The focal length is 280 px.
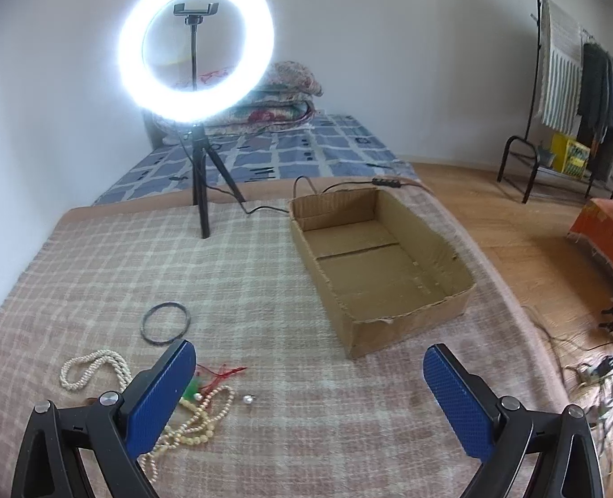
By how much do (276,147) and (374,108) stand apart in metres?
0.95

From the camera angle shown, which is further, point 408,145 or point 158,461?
point 408,145

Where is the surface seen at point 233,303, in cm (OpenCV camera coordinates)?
(-9.4, 7.0, 34.1)

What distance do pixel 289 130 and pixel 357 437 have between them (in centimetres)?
116.2

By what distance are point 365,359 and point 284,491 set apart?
0.528ft

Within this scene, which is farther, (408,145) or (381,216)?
(408,145)

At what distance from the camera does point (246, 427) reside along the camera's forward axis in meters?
0.21

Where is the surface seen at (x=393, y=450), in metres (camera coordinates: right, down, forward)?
(0.080, 0.181, 0.191)

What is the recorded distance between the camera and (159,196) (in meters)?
0.61

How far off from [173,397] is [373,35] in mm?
1812

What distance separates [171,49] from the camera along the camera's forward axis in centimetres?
111.8

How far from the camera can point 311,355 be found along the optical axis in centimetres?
28.0

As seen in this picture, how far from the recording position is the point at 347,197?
45.7 cm

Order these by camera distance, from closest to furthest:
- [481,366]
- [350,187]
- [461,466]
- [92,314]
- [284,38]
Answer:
[461,466], [481,366], [92,314], [350,187], [284,38]

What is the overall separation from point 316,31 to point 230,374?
5.567ft

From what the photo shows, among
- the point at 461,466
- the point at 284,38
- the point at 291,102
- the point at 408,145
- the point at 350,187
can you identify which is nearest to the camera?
the point at 461,466

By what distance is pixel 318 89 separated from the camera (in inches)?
40.91

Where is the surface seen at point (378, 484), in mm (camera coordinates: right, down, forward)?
(62, 201, 166)

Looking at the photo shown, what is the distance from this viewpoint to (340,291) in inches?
13.74

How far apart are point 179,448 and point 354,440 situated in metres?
0.17

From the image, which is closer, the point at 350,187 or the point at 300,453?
the point at 300,453

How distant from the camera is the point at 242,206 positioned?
21.48 inches

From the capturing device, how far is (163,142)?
1.08 m
